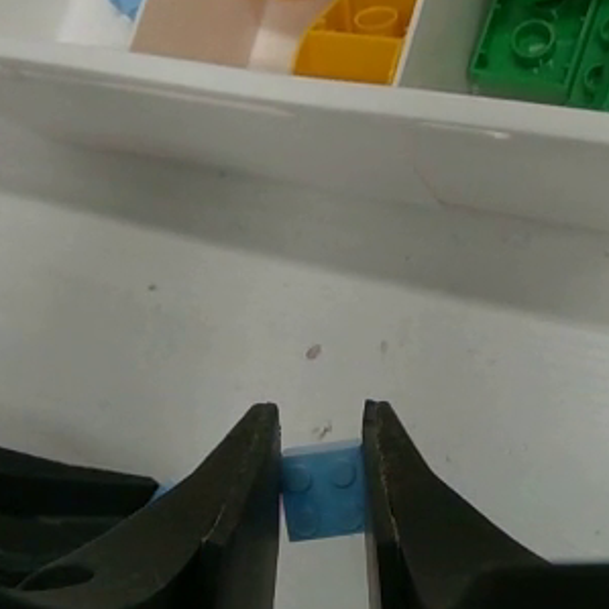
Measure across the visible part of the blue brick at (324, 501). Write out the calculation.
Real span ≈ 1.7 cm
Opposite edges: (318, 446), (328, 537)
Span in the image = √((328 − 318)² + (537 − 446)²) = 92 px
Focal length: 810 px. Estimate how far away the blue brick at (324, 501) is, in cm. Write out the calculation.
Depth = focal length × real span / span in the image = 810 × 1.7 / 92 = 15.0 cm
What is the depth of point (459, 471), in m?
0.247
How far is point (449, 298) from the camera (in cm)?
26.0
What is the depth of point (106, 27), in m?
0.329
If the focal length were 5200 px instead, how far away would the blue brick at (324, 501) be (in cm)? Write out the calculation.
Depth = focal length × real span / span in the image = 5200 × 1.7 / 92 = 96.1 cm
